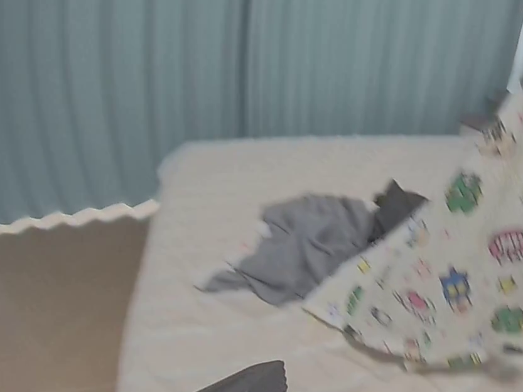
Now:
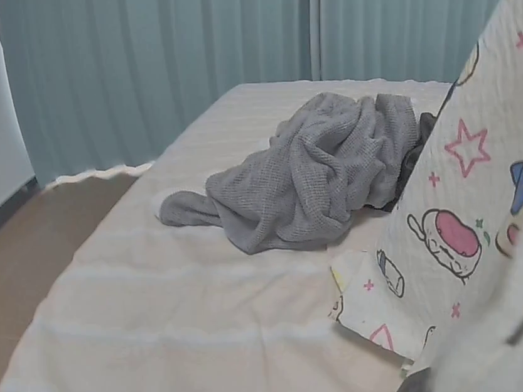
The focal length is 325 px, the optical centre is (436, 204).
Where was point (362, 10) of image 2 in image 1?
[292, 69]
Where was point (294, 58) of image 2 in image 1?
[231, 113]
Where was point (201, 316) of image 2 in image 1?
[269, 346]
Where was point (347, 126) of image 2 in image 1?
[332, 225]
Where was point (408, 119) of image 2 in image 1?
[364, 215]
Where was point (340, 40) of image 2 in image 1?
[272, 96]
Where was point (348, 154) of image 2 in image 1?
[333, 242]
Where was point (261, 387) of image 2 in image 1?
[321, 373]
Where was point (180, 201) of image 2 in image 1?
[219, 277]
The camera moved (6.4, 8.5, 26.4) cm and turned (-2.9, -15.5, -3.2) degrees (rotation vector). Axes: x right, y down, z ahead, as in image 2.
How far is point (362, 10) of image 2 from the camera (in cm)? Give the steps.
Match in image 1: (292, 69)
Lens distortion: too large to triangulate
Depth ≈ 128.0 cm
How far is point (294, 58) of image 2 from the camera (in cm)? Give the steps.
Match in image 1: (231, 113)
Lens distortion: too large to triangulate
Depth ≈ 127.5 cm
